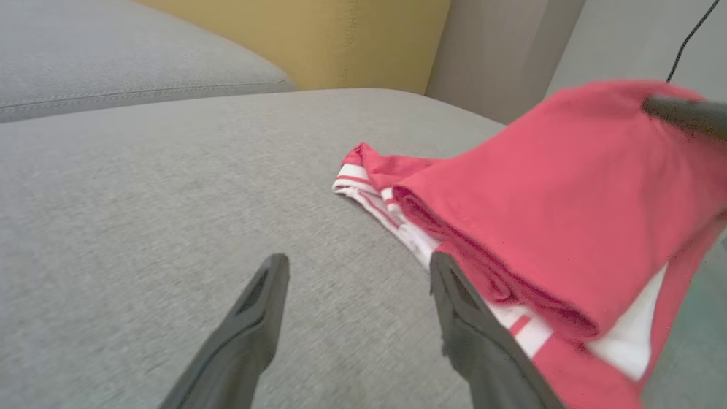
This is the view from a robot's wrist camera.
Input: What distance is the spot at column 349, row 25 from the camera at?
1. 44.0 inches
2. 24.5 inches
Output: 2
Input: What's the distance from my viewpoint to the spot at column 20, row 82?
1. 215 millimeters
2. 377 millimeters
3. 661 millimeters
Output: 2
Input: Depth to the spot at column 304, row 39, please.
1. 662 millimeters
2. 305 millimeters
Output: 1
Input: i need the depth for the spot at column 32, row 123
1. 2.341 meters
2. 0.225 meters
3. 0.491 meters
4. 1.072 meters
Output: 2
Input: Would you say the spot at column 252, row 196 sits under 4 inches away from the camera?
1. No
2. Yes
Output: 1
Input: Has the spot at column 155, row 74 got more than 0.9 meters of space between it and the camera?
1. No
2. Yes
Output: 1
